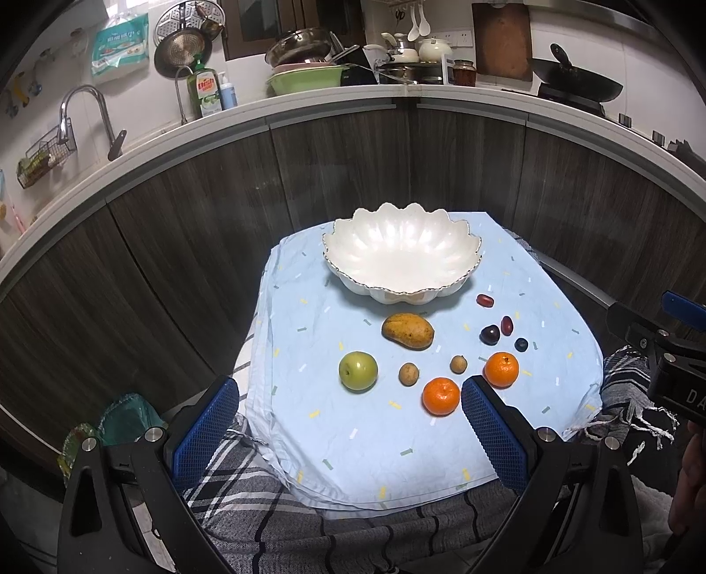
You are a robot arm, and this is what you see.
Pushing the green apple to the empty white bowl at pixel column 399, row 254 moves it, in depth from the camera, farther
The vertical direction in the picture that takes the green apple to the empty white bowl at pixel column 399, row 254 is up.
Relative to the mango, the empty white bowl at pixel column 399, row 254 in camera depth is farther.
